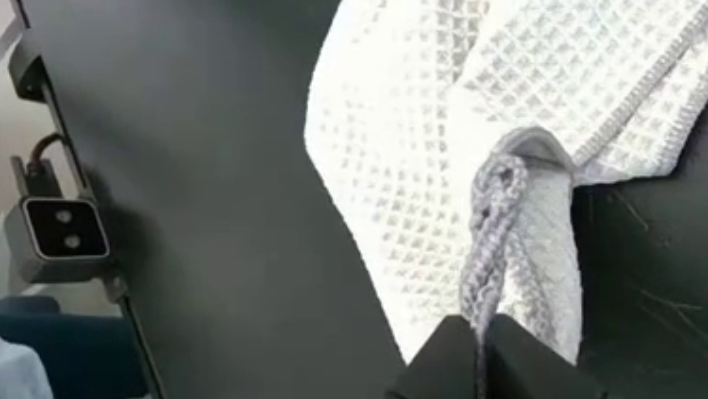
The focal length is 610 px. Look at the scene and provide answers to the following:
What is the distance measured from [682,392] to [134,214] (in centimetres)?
31.5

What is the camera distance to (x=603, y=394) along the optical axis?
2.74 inches

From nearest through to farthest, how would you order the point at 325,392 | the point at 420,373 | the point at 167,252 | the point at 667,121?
1. the point at 420,373
2. the point at 667,121
3. the point at 325,392
4. the point at 167,252

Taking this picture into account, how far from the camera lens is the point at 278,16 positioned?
0.336m

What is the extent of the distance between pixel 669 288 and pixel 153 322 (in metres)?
0.285

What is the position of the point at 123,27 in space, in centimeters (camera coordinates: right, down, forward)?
(-14.4, -10.8, 40.8)

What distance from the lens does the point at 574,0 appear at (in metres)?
0.218

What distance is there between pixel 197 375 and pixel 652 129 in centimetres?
26.9

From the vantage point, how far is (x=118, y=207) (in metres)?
0.397

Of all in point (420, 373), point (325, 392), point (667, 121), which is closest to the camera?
point (420, 373)

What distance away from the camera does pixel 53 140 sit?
1.444ft

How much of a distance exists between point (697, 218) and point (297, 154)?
19.1 cm

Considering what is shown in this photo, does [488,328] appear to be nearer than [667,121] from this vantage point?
Yes

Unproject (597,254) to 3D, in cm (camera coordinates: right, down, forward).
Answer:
(9.6, 2.1, 23.1)

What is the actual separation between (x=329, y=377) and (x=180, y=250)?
0.404 feet

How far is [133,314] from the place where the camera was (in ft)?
1.255

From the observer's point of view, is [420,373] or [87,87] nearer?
[420,373]

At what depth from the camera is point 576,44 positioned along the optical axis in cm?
22.0

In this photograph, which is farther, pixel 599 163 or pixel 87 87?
pixel 87 87

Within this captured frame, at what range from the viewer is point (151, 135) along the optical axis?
0.385 m

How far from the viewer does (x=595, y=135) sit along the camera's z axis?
0.715 feet

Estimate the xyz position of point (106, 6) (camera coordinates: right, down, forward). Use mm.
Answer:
(-158, -123, 419)

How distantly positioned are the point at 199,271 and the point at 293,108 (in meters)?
0.108
